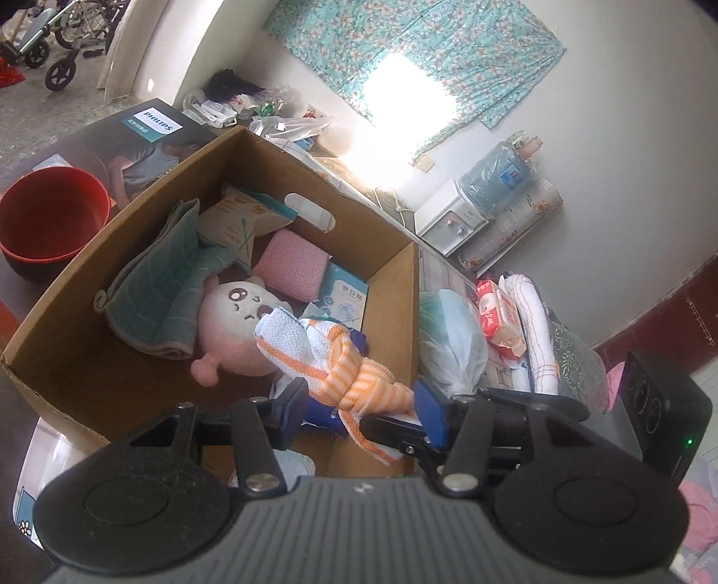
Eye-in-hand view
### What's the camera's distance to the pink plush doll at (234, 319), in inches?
10.6 in

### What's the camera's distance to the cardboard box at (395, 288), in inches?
16.8 in

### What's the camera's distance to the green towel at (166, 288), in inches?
11.7 in

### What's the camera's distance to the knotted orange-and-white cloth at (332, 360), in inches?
7.7 in

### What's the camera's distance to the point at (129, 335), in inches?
9.8 in

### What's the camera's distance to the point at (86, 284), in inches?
6.9 in

